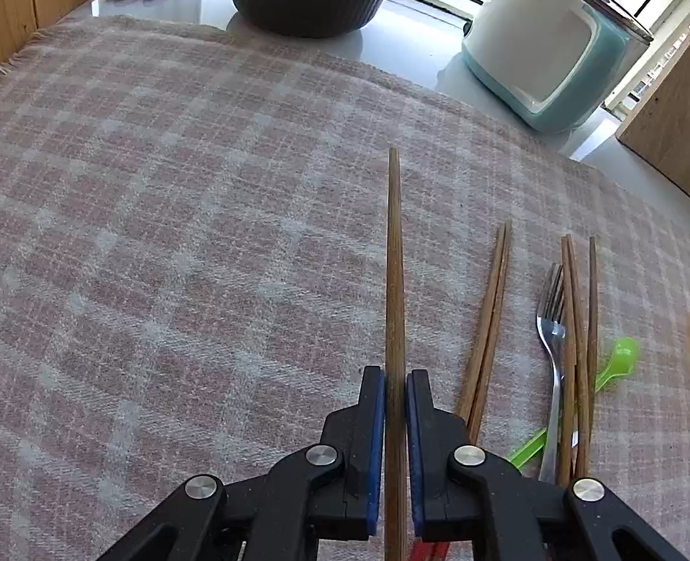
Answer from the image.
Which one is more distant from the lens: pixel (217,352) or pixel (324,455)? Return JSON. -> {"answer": "pixel (217,352)"}
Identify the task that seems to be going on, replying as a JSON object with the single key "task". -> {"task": "picking up and sorting chopsticks"}
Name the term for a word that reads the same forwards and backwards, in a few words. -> A palindrome
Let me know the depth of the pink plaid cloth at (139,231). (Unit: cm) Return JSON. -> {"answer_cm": 18.5}
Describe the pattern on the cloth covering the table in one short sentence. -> The cloth has a plaid pattern of pale stripes crossing a dusty pink background.
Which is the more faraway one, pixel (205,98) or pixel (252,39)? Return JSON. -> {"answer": "pixel (252,39)"}
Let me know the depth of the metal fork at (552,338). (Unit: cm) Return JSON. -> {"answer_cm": 21.3}
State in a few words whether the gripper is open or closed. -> Closed on a thin wooden stick
